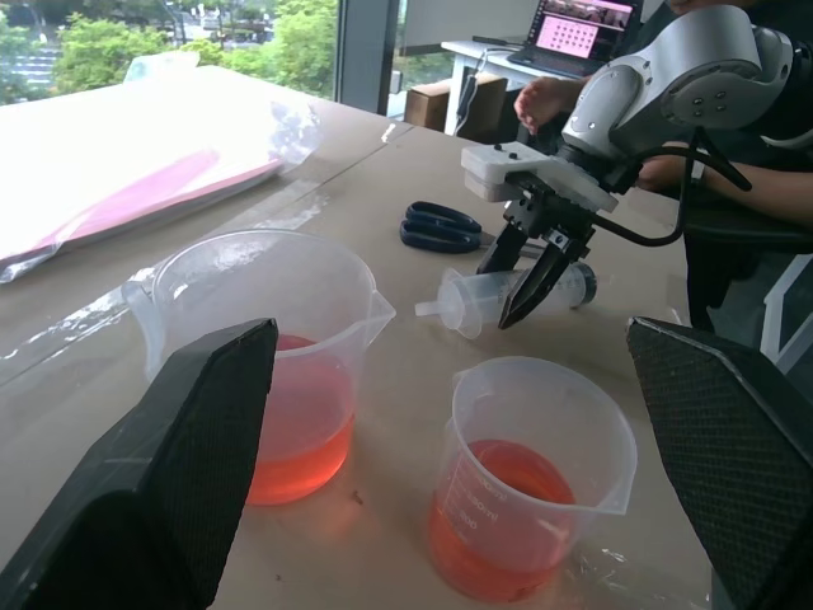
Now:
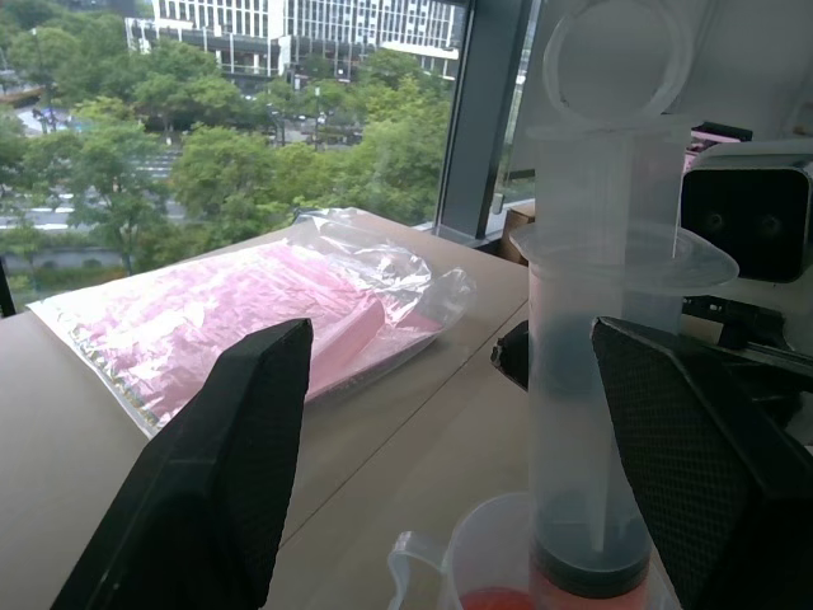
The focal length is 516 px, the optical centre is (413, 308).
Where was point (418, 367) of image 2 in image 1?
[258, 203]
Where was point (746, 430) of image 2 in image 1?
on the gripper
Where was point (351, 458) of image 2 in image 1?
hidden
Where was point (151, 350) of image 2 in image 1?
out of view
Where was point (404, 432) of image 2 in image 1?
hidden
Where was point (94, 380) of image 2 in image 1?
out of view
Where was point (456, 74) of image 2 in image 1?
out of view
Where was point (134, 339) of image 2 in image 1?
out of view
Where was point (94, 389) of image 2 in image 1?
out of view
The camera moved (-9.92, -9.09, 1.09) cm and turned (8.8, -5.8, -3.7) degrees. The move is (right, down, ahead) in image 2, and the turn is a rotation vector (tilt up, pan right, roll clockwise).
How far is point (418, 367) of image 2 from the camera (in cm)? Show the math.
In image 1: (258, 203)
Lens distortion: small
Corrected for the turn = (258, 203) rotated by (-8.8, 5.8, 3.7) degrees = (320, 278)
Shift in x = 320 - 418 = -98 px
Pixels from centre = 320 - 413 = -93 px
Depth = (focal length * move right - pixels from centre * move ahead) / shift = (516 * (-9.92) - (-93) * 1.09) / (-98) = (-5118.72 - (-101.37)) / (-98) = -5017.35 / (-98) = 51.2 cm
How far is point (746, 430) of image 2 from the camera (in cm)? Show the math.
In image 1: it moves with the camera, so can't triangulate
Estimated depth ~ 6.2 cm
